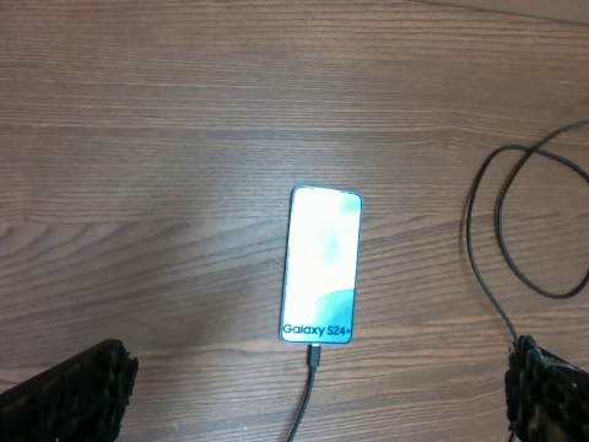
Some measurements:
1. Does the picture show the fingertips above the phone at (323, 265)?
No.
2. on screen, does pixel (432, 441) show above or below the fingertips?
Below.
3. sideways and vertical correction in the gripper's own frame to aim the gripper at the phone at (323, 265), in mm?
Left by 2 mm, down by 150 mm.
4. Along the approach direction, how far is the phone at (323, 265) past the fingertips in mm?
Roughly 279 mm.
